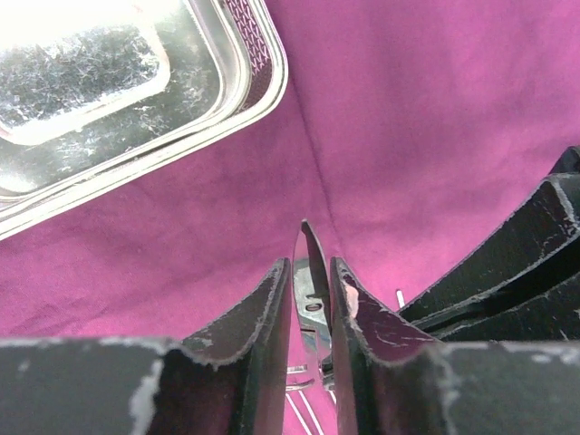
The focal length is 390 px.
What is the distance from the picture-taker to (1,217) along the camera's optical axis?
0.173 meters

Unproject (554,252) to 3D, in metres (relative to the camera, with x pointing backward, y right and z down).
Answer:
(-0.105, 0.074, 0.010)

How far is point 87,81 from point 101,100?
0.011m

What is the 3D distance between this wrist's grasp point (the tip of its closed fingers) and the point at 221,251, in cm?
11.5

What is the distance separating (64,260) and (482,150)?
0.987 feet

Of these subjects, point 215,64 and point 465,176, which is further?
point 465,176

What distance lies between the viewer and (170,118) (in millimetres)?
230

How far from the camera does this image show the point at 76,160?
220mm

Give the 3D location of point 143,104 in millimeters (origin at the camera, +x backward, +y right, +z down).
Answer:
(-225, -82, -63)

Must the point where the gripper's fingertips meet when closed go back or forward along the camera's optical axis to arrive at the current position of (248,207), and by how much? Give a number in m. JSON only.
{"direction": "forward", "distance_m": 0.105}

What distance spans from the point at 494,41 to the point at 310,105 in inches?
6.42

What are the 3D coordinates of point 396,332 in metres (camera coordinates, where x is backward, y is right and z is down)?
(-0.079, 0.022, 0.024)

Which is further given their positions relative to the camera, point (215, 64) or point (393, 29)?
point (393, 29)

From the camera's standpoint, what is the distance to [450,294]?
0.137 m

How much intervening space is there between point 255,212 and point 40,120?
126mm

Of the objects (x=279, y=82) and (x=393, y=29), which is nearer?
(x=279, y=82)

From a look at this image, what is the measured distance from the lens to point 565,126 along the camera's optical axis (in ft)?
1.068

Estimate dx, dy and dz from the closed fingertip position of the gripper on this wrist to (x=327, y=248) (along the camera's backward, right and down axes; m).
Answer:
(-0.125, 0.019, 0.003)

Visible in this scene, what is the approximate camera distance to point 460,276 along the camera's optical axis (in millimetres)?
135

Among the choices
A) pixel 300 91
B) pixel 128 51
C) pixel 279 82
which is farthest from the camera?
pixel 300 91

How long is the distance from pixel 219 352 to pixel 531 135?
34.1 cm

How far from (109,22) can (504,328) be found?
0.772 ft

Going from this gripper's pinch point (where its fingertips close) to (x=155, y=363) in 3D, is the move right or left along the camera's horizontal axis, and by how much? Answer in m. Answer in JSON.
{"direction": "left", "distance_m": 0.019}

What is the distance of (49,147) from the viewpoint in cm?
21.5

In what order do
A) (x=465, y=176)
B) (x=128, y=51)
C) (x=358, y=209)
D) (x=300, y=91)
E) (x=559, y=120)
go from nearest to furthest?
(x=128, y=51) < (x=300, y=91) < (x=358, y=209) < (x=465, y=176) < (x=559, y=120)

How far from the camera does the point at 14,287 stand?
222 millimetres

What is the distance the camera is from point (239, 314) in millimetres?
93
